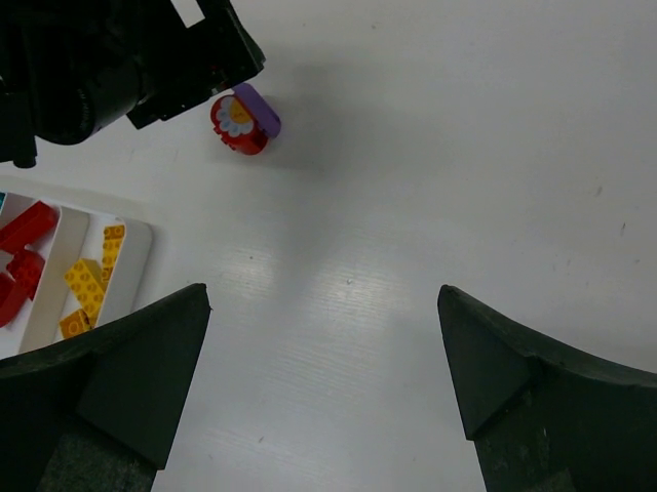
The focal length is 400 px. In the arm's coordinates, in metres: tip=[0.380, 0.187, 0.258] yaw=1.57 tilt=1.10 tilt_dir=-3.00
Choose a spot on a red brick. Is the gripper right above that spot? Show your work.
Red brick: at (238, 125)
Going straight down, the gripper lands at: (404, 316)
Error right in the image ≈ -0.158 m
Error up in the image ≈ 0.194 m
Image right, in the arm's axes = (cos(yaw), sin(yaw)) = (cos(1.57), sin(1.57)) = (0.001, 1.000)
Image up, in the arm's axes = (-sin(yaw), cos(yaw)) = (-1.000, 0.001)
Move = error right × image right + error up × image up = -0.158 × (0.001, 1.000) + 0.194 × (-1.000, 0.001) = (-0.194, -0.158) m
Goal = tip + move = (0.380, 0.187) + (-0.194, -0.158) = (0.186, 0.029) m
Length of the move = √((-0.194)² + (-0.158)²) = 0.250 m
Lined up (within 0.02 m)? 0.250 ≥ 0.02, so no
